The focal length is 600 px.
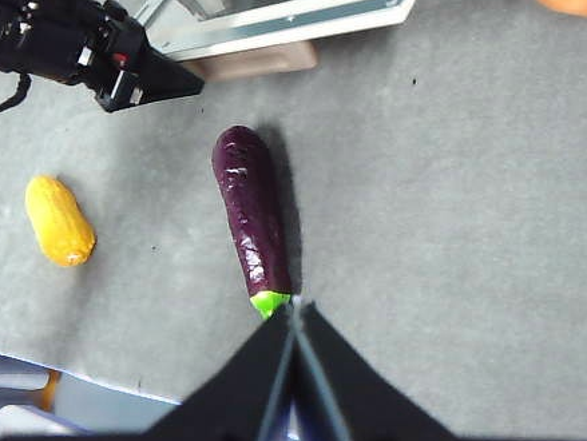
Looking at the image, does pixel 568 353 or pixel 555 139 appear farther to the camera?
pixel 555 139

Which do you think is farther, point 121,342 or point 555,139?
point 121,342

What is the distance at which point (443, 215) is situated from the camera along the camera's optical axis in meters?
0.40

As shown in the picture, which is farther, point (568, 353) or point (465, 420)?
point (465, 420)

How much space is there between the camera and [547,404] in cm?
33.3

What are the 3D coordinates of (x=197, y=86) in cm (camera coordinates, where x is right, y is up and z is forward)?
(-7.8, 10.9, 48.6)

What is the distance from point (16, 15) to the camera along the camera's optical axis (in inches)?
14.45

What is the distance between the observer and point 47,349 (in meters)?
0.61

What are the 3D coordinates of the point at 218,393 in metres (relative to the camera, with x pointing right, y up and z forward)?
(-0.011, -0.026, 0.091)

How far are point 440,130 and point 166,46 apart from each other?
0.751 feet

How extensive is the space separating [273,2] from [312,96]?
11.7 centimetres

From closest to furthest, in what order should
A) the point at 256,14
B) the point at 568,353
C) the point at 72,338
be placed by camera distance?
the point at 568,353 < the point at 256,14 < the point at 72,338

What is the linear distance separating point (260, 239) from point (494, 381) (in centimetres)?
18.8

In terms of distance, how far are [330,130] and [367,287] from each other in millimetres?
130

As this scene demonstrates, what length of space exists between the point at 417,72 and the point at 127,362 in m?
0.35

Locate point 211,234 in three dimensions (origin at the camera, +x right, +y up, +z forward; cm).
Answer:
(-7.0, -1.2, 51.6)

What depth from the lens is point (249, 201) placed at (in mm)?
456

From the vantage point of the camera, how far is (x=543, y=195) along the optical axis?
1.185 ft

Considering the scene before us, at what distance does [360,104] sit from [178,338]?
0.798 feet

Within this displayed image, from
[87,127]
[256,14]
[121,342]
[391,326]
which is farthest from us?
[87,127]

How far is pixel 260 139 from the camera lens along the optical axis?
1.598 ft

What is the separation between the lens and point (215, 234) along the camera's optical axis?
51.3cm

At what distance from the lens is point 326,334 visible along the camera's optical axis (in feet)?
0.37
